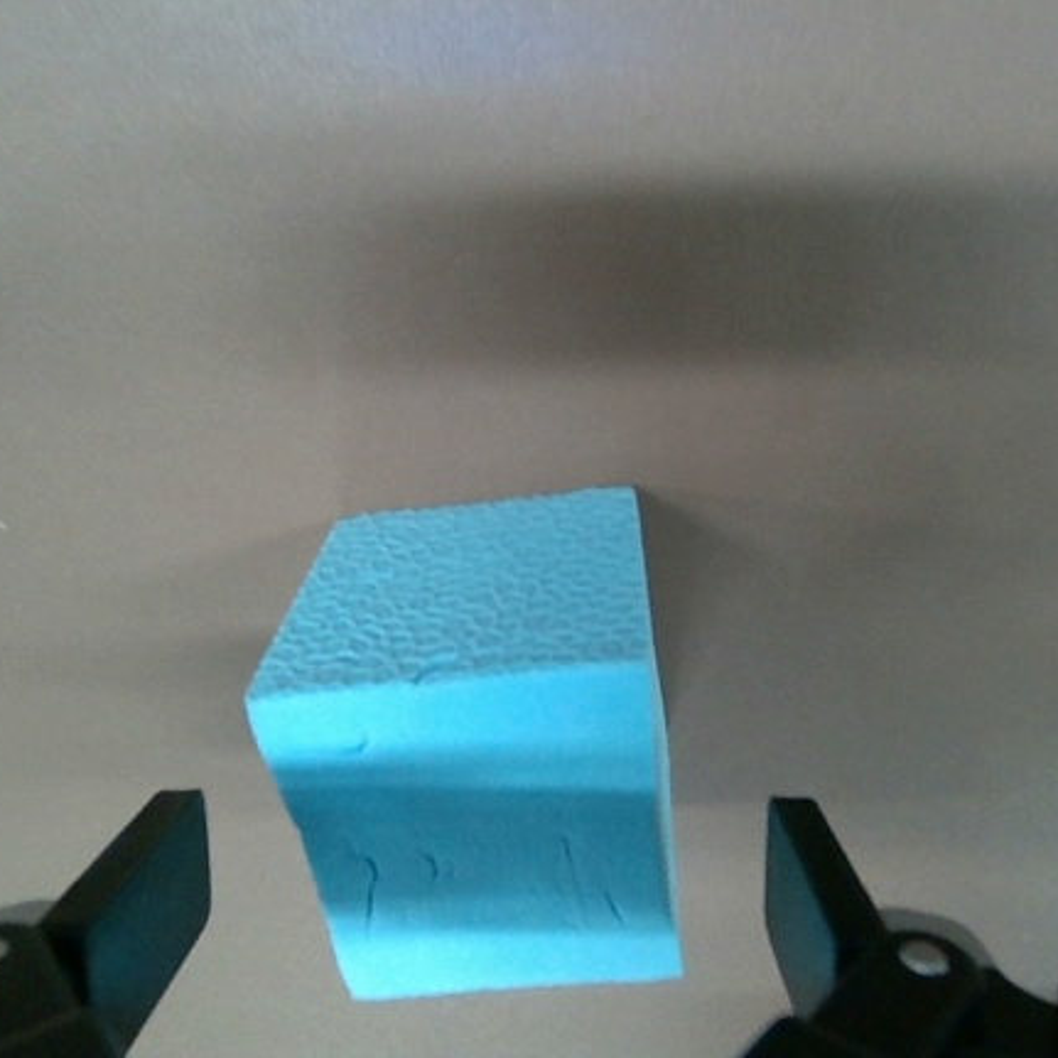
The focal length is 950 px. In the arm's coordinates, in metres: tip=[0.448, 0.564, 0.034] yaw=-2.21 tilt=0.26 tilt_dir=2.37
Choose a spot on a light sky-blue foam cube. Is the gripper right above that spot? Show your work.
Light sky-blue foam cube: at (474, 742)
Where the gripper would land: (495, 818)
Offset right in the picture ≈ -0.001 m
Offset up in the picture ≈ 0.028 m
Picture right, in the arm's axes = (cos(yaw), sin(yaw)) = (cos(-2.21), sin(-2.21)) = (-0.597, -0.803)
Picture up, in the arm's axes = (-sin(yaw), cos(yaw)) = (0.803, -0.597)
Move = offset right * picture right + offset up * picture up = -0.001 * (-0.597, -0.803) + 0.028 * (0.803, -0.597) = (0.023, -0.016) m
Goal = tip + move = (0.448, 0.564) + (0.023, -0.016) = (0.471, 0.548) m
Length of the move = sqrt(0.023^2 + (-0.016)^2) = 0.028 m
Lined up (within 0.02 m)? 0.028 >= 0.02, so no
